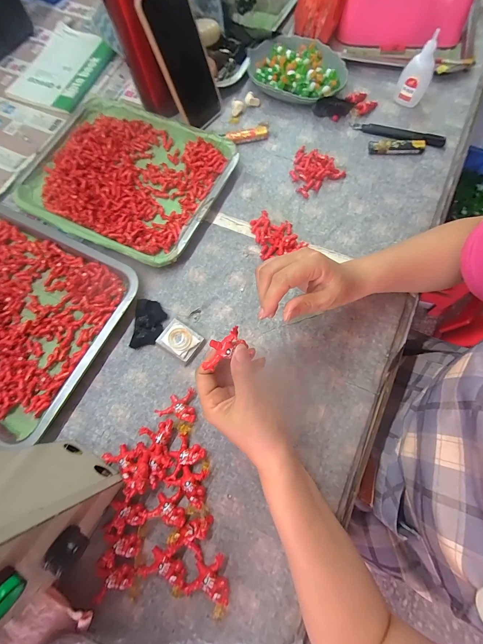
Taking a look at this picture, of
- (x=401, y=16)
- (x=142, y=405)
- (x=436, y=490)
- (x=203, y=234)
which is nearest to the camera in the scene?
(x=436, y=490)

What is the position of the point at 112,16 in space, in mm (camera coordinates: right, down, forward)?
(-173, -410, 369)

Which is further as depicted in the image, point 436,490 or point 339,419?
point 339,419

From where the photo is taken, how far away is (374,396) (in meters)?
0.334

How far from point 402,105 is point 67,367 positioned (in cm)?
64.2

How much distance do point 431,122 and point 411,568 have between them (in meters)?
0.643

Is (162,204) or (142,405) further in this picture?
(162,204)

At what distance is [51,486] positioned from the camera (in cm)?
22.8

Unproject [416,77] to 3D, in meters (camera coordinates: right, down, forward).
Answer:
(0.266, -0.373, 0.420)

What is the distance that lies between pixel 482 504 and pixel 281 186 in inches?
16.69

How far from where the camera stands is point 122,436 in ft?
1.107

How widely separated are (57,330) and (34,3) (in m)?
0.738

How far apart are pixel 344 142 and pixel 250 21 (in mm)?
350

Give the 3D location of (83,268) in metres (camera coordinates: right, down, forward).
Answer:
(-0.218, -0.074, 0.387)

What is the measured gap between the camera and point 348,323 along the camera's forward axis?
363mm

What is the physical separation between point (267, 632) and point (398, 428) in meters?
0.262

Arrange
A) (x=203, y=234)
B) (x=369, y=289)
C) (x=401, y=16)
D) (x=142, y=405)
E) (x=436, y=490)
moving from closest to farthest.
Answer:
1. (x=436, y=490)
2. (x=369, y=289)
3. (x=142, y=405)
4. (x=203, y=234)
5. (x=401, y=16)

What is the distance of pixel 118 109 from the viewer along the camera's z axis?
0.465 meters

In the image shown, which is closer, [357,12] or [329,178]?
[329,178]

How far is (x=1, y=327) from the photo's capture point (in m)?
0.373

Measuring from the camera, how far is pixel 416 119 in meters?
0.446

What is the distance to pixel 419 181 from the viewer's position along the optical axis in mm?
414

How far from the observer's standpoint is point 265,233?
0.403 m
